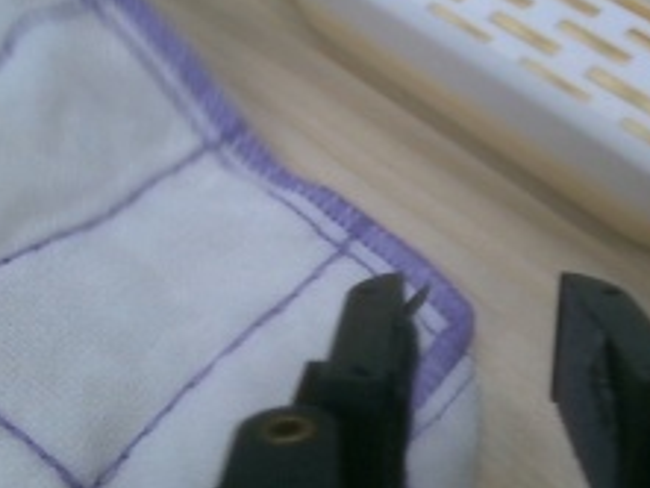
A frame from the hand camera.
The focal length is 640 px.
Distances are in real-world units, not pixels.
Euclidean the spot at (210, 433)–the spot at (633, 72): 13.3 centimetres
the spot at (280, 465) camera distance: 6.2 centimetres
foreground pick, the spot at (348, 48) vs the spot at (633, 72): the spot at (633, 72)
3D distance between the spot at (577, 171) and the spot at (280, 465): 11.1 centimetres
